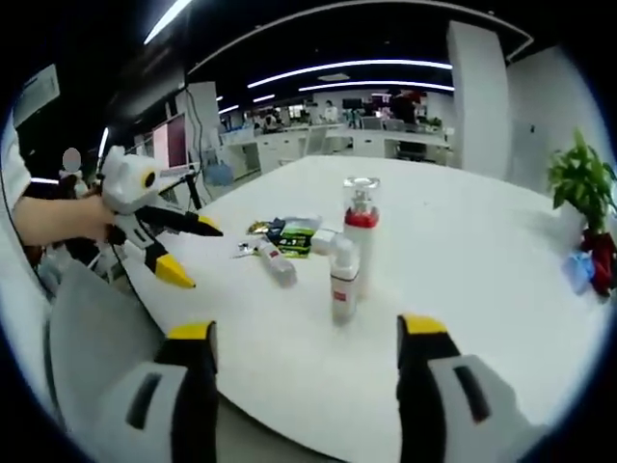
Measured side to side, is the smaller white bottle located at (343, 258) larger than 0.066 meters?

no

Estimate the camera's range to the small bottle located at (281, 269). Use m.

0.308 meters

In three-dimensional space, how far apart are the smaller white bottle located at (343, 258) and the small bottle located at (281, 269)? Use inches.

5.4 inches

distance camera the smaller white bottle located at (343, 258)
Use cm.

19.9 centimeters

